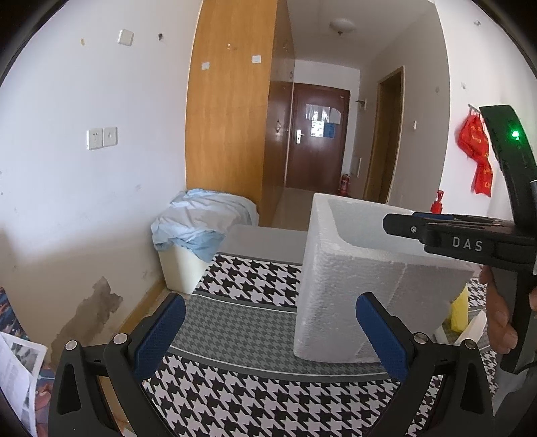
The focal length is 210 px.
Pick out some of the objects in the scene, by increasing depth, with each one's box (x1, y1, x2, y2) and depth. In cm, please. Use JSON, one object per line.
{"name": "white styrofoam box", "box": [294, 194, 475, 363], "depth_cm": 14.8}
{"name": "white wall socket", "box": [103, 127, 118, 147], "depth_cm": 64.9}
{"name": "light blue cloth", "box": [151, 189, 259, 263], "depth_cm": 111.4}
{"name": "wooden wardrobe", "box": [185, 0, 295, 226], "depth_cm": 112.0}
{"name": "white styrofoam box", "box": [158, 244, 208, 294], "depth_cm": 116.2}
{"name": "brown door", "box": [363, 68, 404, 203], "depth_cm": 225.9}
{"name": "white paper", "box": [329, 108, 341, 124], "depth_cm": 317.8}
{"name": "brown door", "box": [286, 83, 350, 194], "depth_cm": 336.7}
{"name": "red fire extinguisher", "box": [339, 174, 350, 197], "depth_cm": 349.0}

